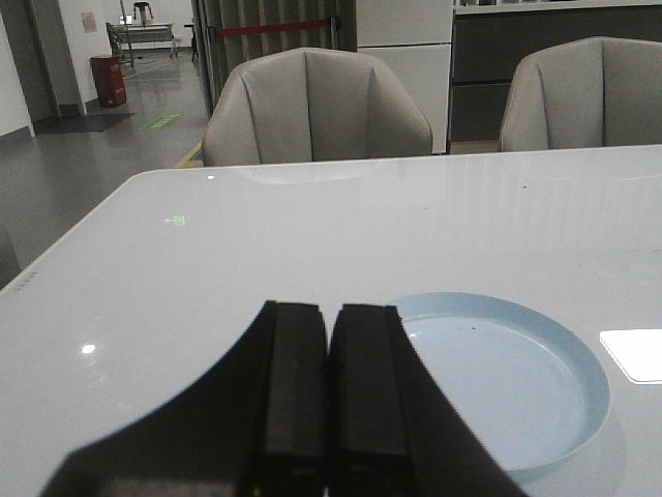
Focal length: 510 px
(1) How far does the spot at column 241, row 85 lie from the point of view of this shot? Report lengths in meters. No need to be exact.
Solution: It's 1.10 meters away.
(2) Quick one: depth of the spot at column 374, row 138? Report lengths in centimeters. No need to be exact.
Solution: Somewhere near 112 centimeters.
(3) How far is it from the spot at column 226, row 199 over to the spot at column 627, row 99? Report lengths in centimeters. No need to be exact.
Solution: Roughly 84 centimeters.
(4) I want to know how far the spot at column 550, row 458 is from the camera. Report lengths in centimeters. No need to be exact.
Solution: I'd estimate 30 centimeters.
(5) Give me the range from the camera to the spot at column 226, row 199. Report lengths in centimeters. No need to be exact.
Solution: 75 centimeters or so.
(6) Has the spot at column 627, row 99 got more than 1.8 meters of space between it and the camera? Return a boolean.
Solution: False
